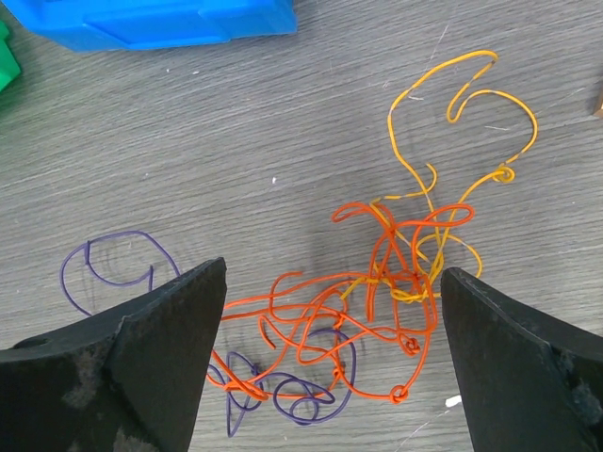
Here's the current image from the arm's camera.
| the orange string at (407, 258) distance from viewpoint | 9.0in |
